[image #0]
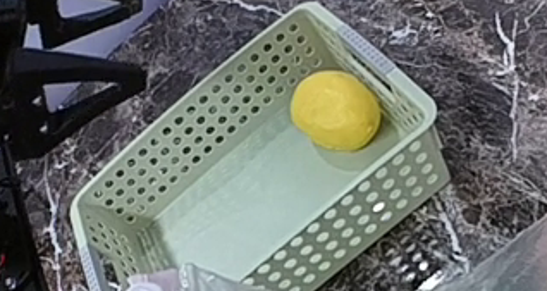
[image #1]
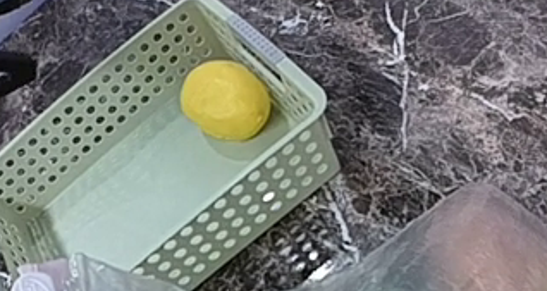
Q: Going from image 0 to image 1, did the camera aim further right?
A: Yes.
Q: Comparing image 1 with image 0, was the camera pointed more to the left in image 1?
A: No.
